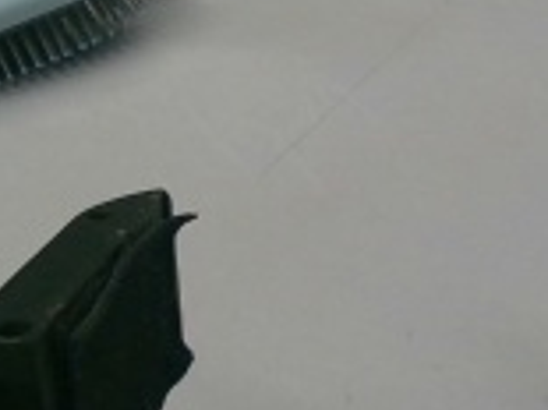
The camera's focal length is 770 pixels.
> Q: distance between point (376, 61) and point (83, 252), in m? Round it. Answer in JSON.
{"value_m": 0.23}
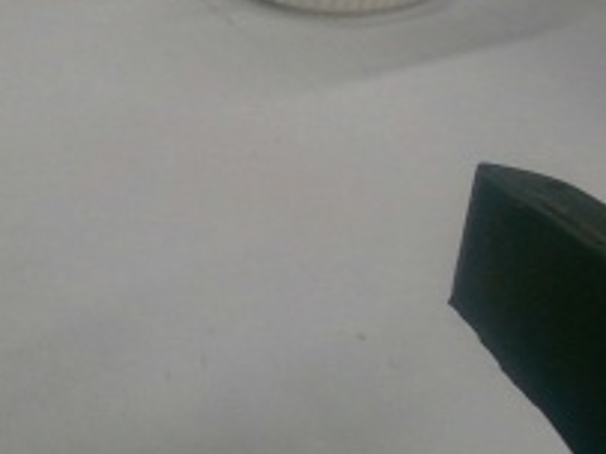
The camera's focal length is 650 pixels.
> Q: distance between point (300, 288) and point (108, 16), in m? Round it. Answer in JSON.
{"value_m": 0.18}
